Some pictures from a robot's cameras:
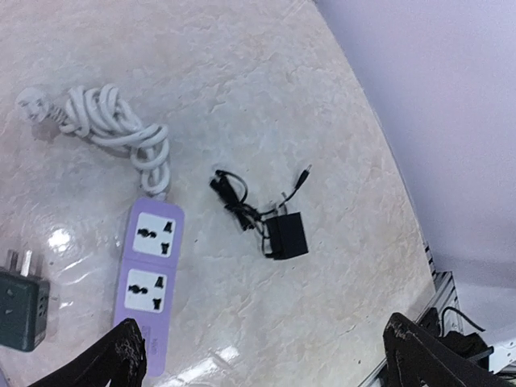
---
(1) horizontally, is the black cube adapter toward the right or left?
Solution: left
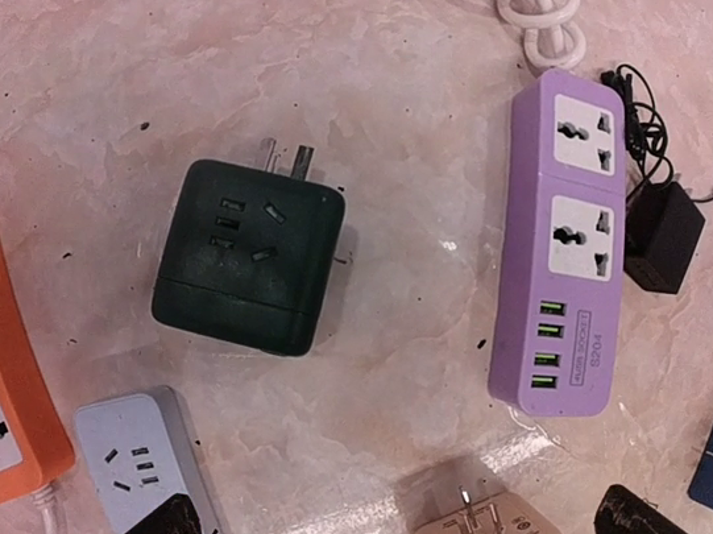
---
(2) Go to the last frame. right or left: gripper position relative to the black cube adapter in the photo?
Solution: right
